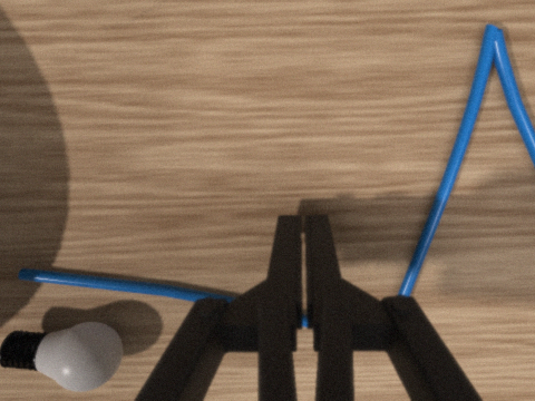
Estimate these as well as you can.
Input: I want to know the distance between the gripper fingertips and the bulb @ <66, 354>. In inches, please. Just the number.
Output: 3.2
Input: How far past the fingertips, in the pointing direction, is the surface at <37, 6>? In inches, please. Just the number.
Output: 1.2
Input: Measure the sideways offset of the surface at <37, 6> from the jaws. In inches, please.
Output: 3.0 to the left
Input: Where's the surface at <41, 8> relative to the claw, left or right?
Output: left
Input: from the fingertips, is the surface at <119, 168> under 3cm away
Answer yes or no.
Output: No
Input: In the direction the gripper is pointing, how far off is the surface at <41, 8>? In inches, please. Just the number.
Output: 1.2
